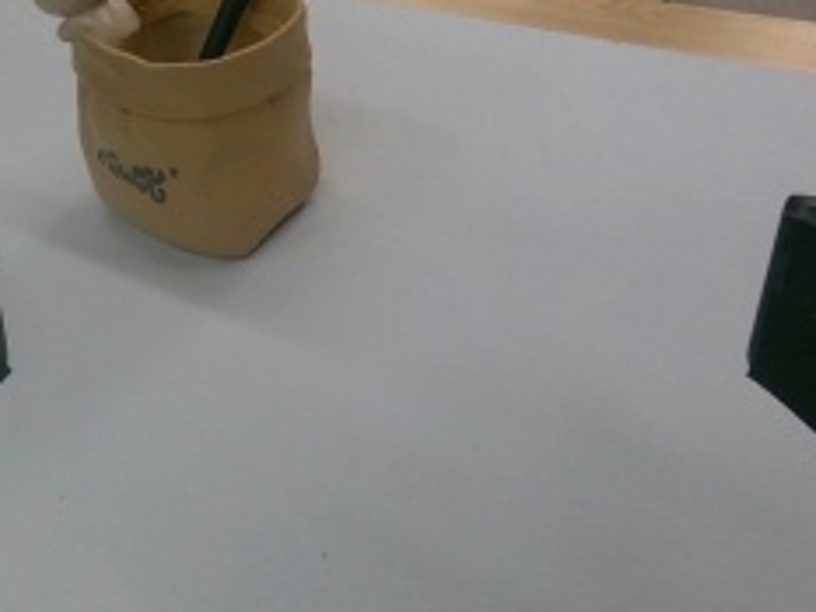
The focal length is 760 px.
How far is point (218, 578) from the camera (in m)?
0.180
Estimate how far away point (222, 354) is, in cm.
23.4
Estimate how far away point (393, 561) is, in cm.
18.1
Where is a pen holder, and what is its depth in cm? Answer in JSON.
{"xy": [194, 127], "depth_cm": 22.9}
